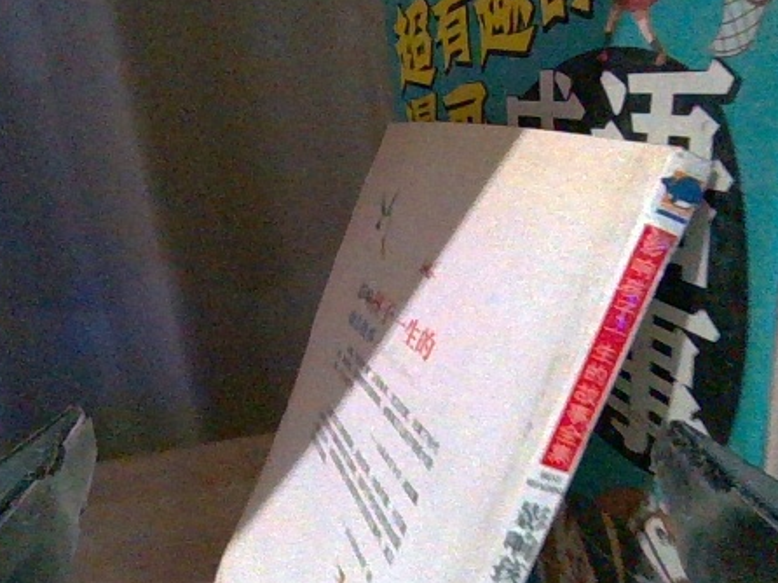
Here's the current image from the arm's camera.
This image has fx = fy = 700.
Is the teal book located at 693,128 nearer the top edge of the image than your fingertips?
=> Yes
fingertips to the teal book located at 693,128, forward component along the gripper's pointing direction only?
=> 4.6 cm
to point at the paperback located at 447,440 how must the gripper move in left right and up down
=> 2.2 cm right and 3.7 cm down
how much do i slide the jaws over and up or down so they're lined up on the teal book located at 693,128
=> 6.1 cm right and 3.3 cm up
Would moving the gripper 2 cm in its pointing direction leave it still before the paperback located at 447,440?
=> Yes
